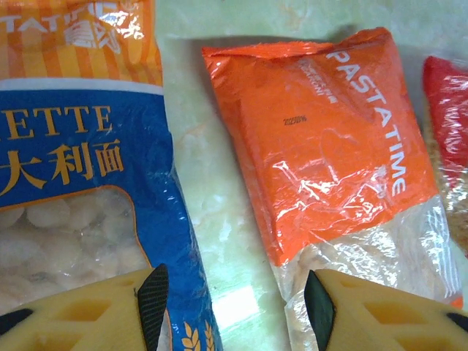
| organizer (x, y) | not visible |
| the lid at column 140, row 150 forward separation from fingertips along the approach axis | not in this picture |
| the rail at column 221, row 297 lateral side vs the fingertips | not found |
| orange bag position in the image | column 322, row 146 |
